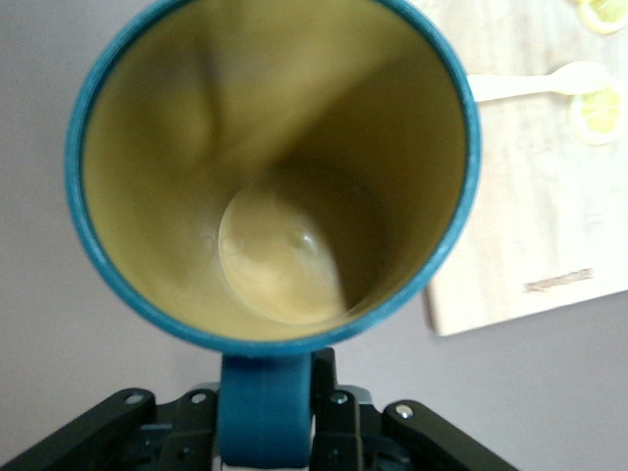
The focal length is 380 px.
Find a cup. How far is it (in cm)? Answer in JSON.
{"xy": [273, 154], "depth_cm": 16.1}
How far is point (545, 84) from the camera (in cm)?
32.1
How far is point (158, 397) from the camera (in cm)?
29.0
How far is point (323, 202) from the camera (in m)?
0.17
